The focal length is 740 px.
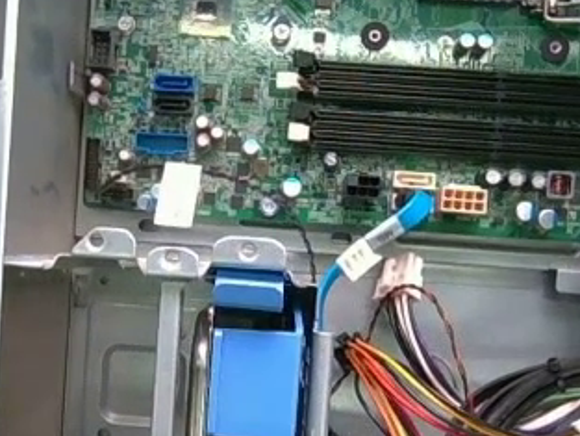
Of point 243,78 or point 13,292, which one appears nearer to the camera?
point 13,292

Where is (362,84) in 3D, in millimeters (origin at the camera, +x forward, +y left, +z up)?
(314, -29, 55)

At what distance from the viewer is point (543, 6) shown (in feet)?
1.05

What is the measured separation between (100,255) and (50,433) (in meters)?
0.16

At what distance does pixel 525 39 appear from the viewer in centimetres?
32.2

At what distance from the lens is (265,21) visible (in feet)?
1.04

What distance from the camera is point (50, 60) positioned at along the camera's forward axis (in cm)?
27.4

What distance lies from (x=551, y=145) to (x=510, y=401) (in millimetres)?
109

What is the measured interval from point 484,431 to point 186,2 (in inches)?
8.23

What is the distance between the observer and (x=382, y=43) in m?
0.32

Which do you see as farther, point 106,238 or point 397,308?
point 397,308

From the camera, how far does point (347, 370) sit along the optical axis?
0.32 metres

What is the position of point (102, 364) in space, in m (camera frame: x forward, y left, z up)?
(0.323, 0.085, -0.066)

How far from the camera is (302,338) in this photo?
0.572 feet

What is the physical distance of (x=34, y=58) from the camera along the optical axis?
10.09 inches

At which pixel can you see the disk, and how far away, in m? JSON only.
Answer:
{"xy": [252, 379], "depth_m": 0.171}

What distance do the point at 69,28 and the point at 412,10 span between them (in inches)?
5.60

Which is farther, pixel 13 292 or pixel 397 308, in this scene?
pixel 397 308
